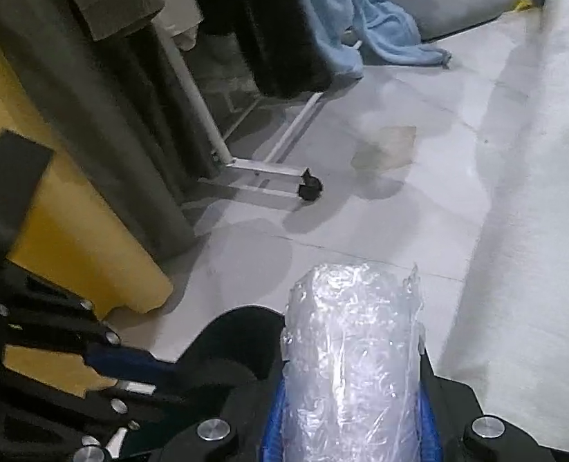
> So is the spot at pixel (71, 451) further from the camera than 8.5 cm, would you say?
Yep
